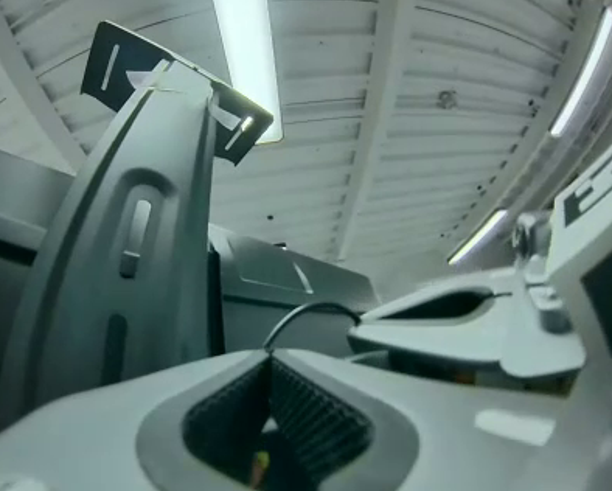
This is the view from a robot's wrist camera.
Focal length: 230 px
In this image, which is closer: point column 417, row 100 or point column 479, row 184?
point column 417, row 100
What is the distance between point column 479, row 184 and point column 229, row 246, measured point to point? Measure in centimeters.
307.5
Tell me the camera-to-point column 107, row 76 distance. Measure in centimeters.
18.3
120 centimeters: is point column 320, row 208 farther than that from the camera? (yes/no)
yes
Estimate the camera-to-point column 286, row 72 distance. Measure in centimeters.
111.3
